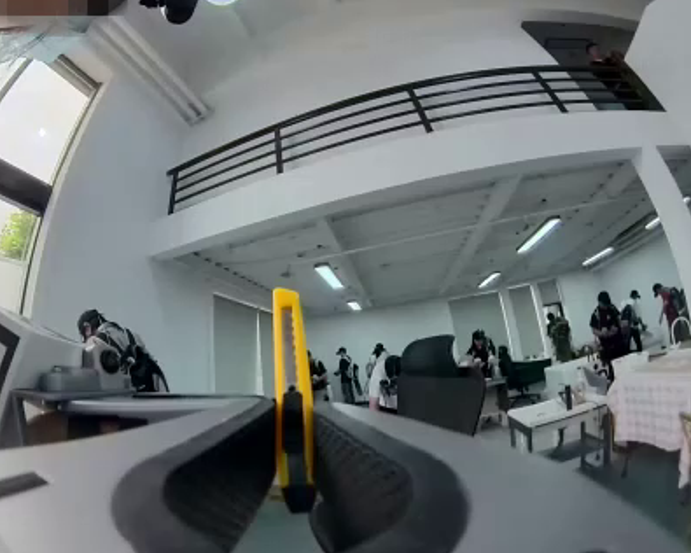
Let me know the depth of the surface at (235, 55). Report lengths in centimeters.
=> Maybe 312.1 centimeters.
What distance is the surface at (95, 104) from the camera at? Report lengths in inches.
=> The surface at (95, 104) sits about 67.9 inches away.
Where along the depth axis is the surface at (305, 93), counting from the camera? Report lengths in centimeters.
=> Around 277.9 centimeters.
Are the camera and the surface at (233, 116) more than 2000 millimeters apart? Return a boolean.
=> True
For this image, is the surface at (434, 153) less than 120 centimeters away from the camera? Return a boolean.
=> False
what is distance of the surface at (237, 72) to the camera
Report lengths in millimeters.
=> The camera is 3078 millimeters from the surface at (237, 72).
